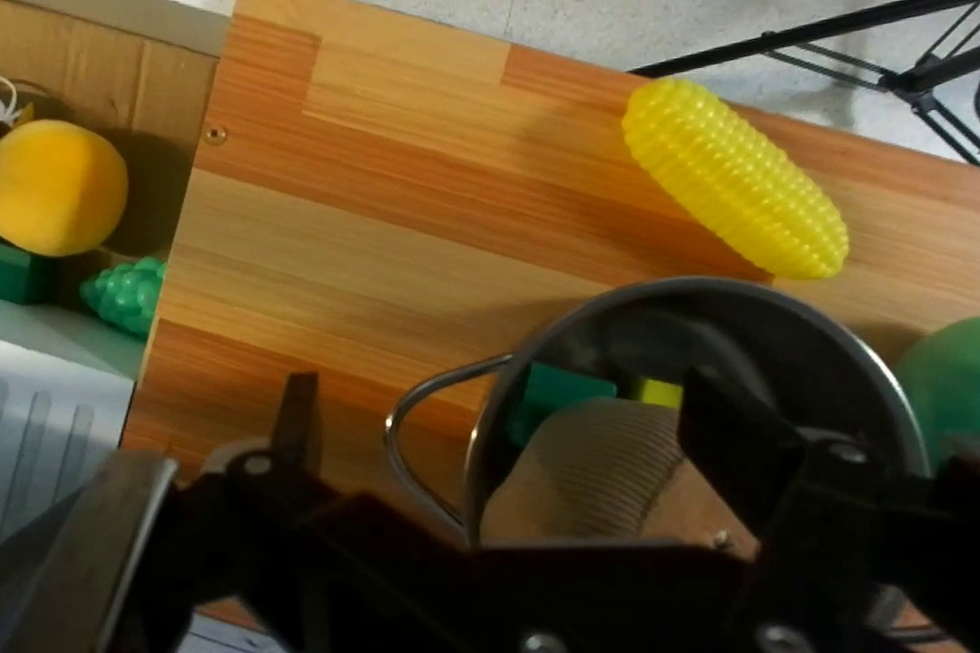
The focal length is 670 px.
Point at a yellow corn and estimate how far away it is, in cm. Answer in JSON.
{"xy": [735, 181], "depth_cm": 21.9}
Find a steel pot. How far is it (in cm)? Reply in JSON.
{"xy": [695, 287], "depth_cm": 20.4}
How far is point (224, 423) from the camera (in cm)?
28.1
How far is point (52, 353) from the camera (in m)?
0.28
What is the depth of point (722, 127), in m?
0.22
